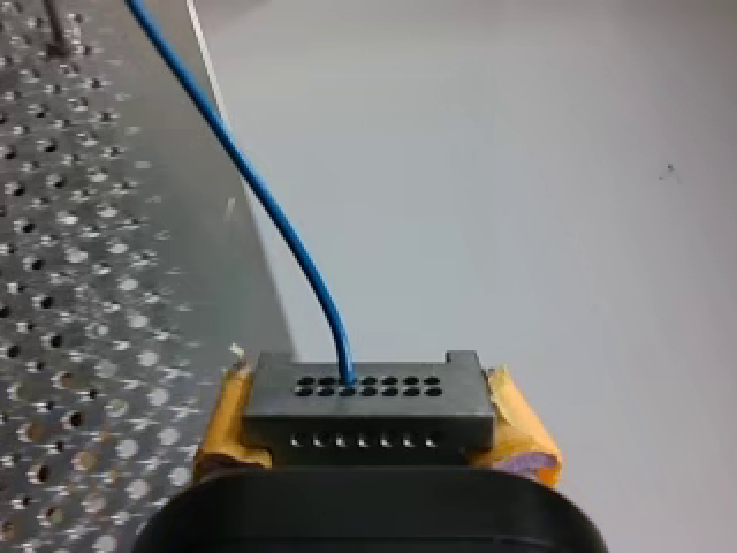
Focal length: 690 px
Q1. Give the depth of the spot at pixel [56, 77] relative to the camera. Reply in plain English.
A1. The camera sees the spot at pixel [56, 77] at a depth of 369 millimeters.

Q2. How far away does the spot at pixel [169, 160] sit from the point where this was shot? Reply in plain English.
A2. In this image, the depth of the spot at pixel [169, 160] is roughly 373 millimeters.

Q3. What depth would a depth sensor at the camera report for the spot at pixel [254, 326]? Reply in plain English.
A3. As far as I can tell, the spot at pixel [254, 326] is 362 millimeters from the camera.

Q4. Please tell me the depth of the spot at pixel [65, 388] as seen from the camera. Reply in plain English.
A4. The spot at pixel [65, 388] is at a depth of 332 millimeters.

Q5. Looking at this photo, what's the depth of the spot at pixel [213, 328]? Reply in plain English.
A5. The distance from the camera to the spot at pixel [213, 328] is 356 millimeters.

